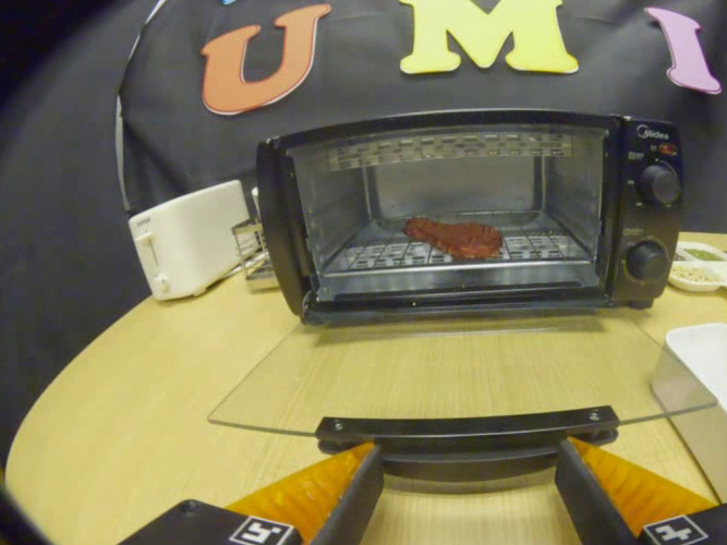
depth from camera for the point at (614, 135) 7.8 in.
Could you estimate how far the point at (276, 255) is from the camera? 11.8 in.
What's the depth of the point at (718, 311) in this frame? 8.5 in.
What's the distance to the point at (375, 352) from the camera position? 10.7 in.
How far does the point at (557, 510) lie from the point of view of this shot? 4.2 in.
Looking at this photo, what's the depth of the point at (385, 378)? 9.4 in.
